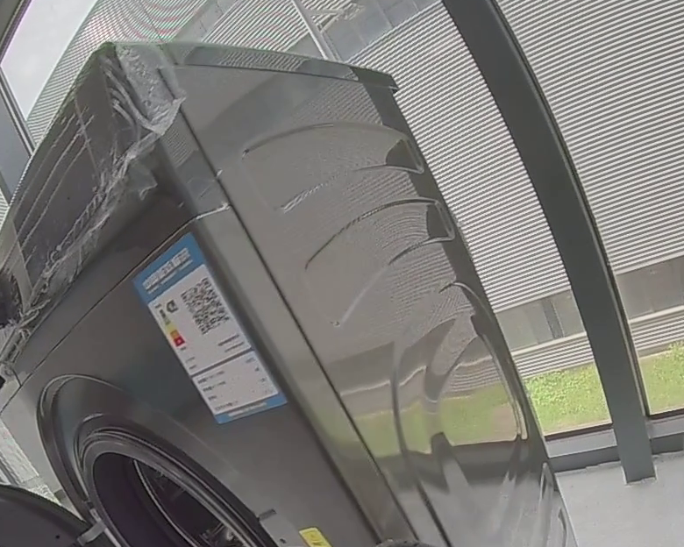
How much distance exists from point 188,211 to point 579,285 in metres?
0.70

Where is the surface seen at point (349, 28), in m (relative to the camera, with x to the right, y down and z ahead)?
(0.013, -0.512, 0.934)

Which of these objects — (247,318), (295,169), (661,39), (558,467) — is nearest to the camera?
(247,318)

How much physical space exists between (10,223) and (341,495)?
352 millimetres

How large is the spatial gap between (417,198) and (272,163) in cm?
21.9

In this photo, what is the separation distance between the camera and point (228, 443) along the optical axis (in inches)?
11.35

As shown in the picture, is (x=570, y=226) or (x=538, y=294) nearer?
(x=570, y=226)

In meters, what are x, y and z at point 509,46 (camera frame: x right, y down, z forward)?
(0.262, -0.383, 0.716)

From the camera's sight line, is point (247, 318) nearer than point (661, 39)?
Yes

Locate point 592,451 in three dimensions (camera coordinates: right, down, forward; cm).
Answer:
(56.1, 36.9, 87.1)

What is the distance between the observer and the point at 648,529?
630 mm

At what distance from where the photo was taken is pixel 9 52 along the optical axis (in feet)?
4.90

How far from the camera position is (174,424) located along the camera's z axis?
32.5 centimetres

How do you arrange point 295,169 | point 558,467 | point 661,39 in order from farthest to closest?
point 558,467 > point 661,39 > point 295,169

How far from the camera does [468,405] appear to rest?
412 mm

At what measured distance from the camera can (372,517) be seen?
0.25 meters

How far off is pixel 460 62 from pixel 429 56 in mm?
64

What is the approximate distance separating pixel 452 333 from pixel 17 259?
400 mm

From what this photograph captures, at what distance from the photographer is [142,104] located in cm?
24.4

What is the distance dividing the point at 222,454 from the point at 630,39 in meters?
0.92

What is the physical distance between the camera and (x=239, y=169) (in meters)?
0.28

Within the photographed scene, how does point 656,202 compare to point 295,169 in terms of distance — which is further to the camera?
point 656,202

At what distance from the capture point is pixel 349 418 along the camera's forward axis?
0.887 ft
